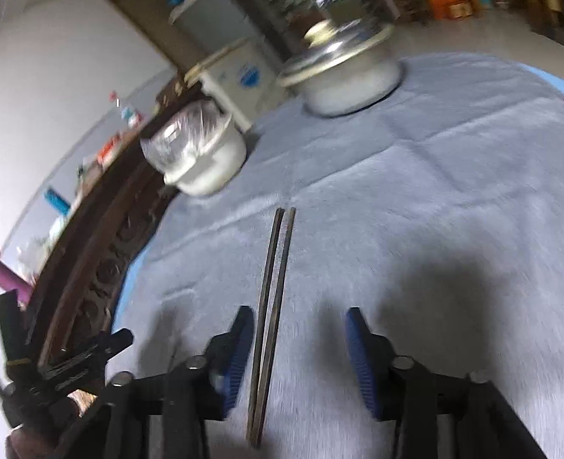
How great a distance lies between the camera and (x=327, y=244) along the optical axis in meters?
0.235

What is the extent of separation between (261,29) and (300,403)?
308.1 centimetres

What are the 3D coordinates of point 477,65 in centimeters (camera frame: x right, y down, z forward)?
(30.2, -27.0, 26.5)

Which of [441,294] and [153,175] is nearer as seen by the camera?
[441,294]

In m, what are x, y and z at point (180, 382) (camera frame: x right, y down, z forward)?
(-0.033, 0.047, 0.067)

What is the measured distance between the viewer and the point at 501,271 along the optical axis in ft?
0.407

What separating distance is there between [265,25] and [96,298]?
307.9cm

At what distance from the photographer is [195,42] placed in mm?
2265

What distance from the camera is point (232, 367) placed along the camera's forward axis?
0.078 m

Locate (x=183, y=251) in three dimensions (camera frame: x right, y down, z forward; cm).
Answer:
(-16.5, 3.5, 41.5)

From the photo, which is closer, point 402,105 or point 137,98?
point 402,105

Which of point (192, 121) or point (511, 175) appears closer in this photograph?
point (511, 175)

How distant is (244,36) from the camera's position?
2.164m

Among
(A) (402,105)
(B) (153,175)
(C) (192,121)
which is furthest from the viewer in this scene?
(B) (153,175)

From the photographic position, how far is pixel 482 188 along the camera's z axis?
166mm

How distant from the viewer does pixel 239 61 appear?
5.801 ft

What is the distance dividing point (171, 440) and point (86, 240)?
0.561 metres

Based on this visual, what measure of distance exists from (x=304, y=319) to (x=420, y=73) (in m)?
0.425

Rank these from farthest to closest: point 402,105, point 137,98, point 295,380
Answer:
point 137,98, point 402,105, point 295,380

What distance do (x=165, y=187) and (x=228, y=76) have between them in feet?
4.456

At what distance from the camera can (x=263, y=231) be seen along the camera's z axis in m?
0.308

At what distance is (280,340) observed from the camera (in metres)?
0.200

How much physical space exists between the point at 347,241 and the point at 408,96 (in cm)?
25.5
